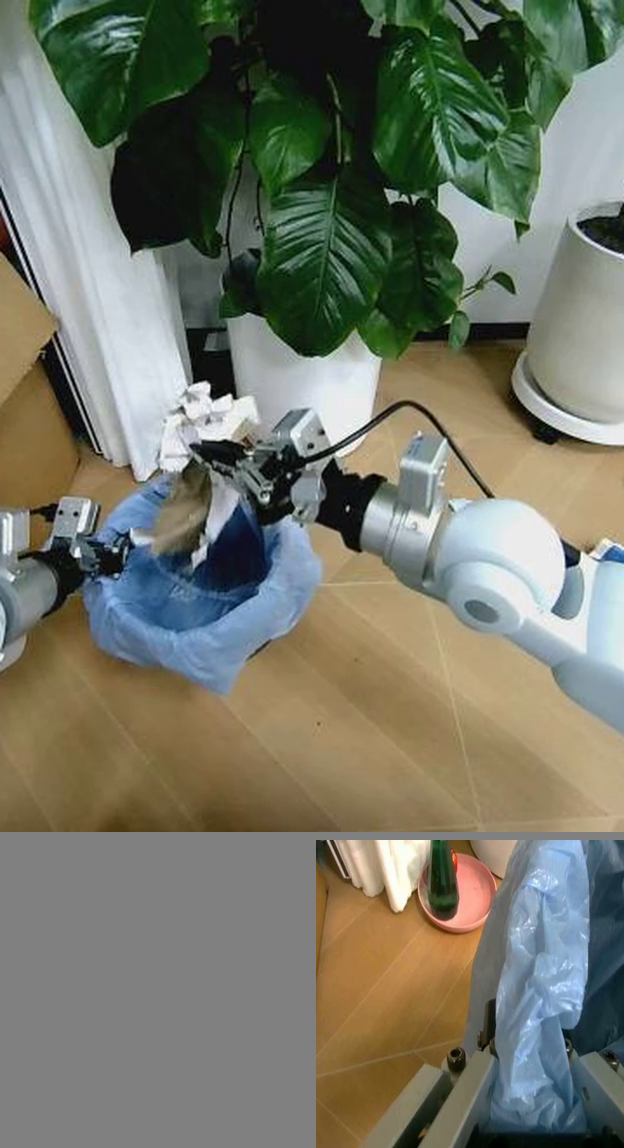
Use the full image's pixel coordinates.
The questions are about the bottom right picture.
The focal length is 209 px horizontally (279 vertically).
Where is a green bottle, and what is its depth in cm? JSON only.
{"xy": [451, 894], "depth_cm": 50.9}
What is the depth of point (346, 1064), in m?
0.405
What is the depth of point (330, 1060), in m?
0.403
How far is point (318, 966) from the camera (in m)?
0.458
